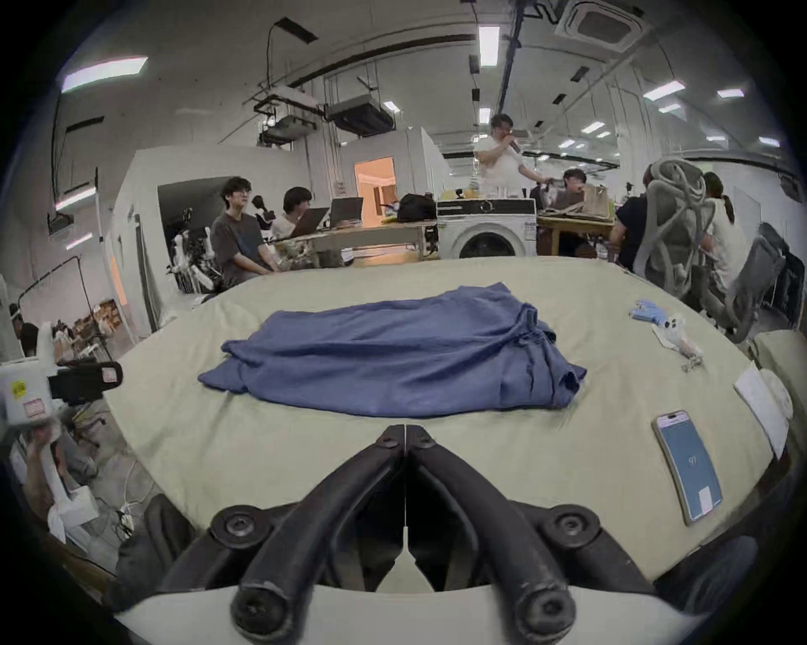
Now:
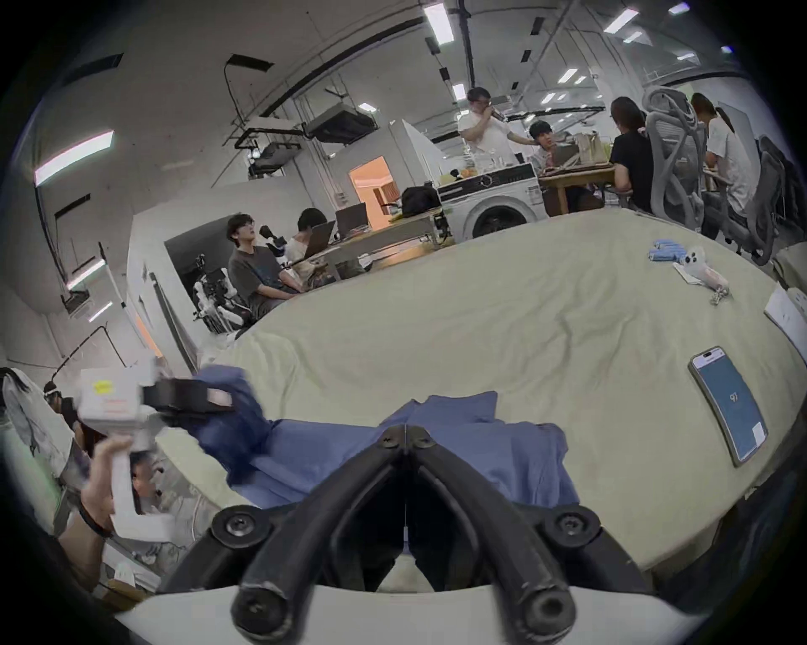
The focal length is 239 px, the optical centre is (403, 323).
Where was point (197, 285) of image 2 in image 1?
[177, 238]
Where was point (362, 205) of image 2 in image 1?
[359, 200]
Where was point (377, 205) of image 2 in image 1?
[373, 204]
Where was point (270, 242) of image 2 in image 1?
[259, 213]
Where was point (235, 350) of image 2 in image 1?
[199, 314]
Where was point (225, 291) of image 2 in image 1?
[203, 252]
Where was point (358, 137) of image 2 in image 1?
[374, 133]
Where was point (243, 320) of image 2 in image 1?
[213, 285]
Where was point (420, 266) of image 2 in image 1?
[403, 273]
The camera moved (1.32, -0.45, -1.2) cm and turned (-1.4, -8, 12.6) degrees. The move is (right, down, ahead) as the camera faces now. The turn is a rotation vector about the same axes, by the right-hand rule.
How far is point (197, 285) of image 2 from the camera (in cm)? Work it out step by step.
Match in image 1: (177, 238)
Lens distortion: too large to triangulate
Estimated depth ≈ 230.5 cm
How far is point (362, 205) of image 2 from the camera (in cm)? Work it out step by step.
Match in image 1: (359, 200)
Lens distortion: too large to triangulate
Estimated depth ≈ 167.6 cm
